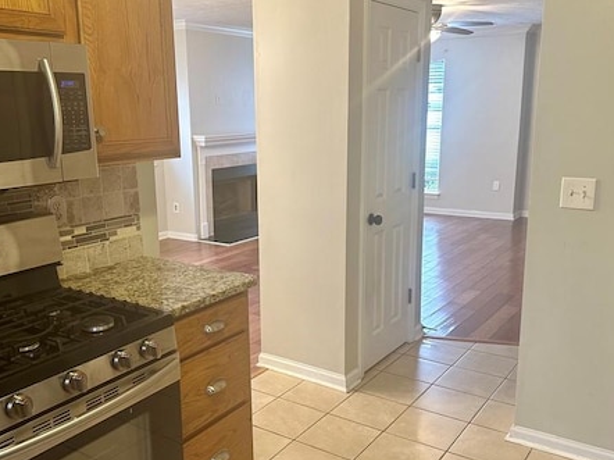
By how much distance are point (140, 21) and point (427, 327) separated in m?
2.91

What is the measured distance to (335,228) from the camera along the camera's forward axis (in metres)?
3.15

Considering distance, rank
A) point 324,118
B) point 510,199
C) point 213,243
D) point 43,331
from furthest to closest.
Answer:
point 510,199 > point 213,243 > point 324,118 > point 43,331

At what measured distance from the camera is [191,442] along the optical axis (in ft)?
6.64

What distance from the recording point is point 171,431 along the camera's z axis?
1.85 meters

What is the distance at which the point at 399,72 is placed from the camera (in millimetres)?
3400

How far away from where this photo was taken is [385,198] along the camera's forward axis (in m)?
3.45

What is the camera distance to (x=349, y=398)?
10.4 feet

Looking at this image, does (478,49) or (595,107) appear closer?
(595,107)

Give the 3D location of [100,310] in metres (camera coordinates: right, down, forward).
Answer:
(-0.62, 0.24, 1.79)

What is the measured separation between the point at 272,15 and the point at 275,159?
726 millimetres

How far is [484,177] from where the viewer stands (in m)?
8.07

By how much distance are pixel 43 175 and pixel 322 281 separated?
178cm

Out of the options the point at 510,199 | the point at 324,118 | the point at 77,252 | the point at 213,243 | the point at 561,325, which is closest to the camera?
the point at 77,252

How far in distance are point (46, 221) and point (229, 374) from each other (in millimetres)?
822

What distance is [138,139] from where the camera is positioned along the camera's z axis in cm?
207

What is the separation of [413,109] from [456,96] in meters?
4.79

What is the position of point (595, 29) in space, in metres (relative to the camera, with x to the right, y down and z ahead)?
(1.06, -0.73, 2.34)

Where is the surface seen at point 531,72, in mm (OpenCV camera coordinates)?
(2734, -1913, 7722)

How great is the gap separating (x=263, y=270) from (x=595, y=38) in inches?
77.7

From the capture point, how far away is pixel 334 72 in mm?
3023

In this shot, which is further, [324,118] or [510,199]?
[510,199]

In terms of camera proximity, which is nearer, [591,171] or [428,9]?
[591,171]
